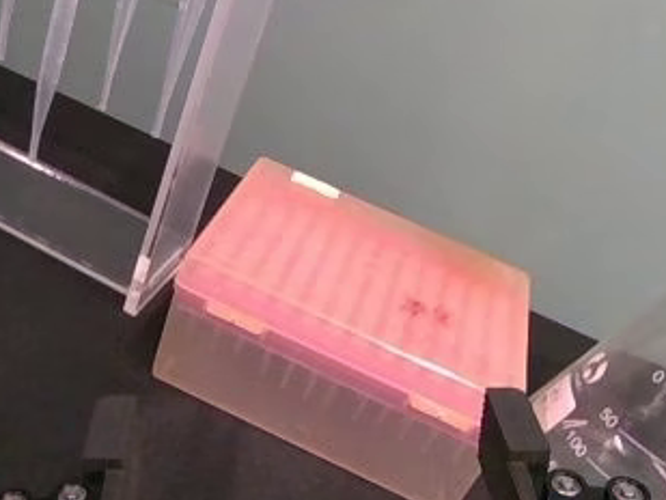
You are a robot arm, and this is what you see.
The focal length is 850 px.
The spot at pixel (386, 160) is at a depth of 0.727m.
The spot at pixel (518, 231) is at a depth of 0.734m.
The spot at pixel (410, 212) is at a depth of 0.748m.
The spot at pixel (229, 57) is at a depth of 0.290m.
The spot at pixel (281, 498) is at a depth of 0.291m.
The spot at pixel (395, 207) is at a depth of 0.749m.
